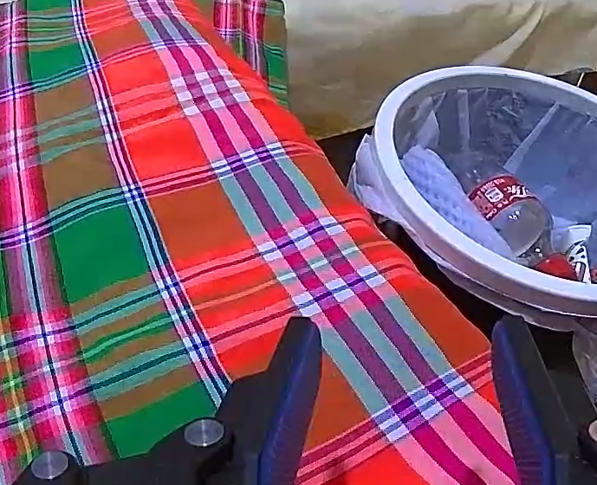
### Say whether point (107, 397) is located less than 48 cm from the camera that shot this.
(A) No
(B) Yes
(B)

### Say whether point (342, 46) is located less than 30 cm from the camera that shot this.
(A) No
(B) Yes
(A)

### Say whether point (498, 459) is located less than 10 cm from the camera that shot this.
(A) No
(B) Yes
(A)

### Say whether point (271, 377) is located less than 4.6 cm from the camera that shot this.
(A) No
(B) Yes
(A)

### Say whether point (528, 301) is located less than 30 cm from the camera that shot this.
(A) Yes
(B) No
(A)

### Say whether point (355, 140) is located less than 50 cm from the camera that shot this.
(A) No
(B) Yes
(A)

